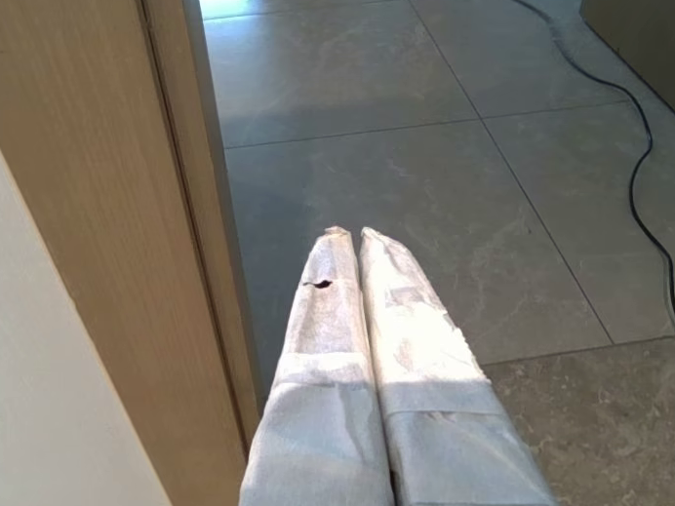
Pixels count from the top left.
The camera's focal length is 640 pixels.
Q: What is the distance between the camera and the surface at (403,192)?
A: 1.215 m.
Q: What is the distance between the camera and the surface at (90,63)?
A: 0.260 m.
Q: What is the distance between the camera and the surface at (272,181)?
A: 1.240 m.
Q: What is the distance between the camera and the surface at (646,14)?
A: 1.442 m.
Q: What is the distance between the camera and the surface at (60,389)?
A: 0.406 m.
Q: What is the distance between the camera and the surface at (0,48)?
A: 0.249 m.
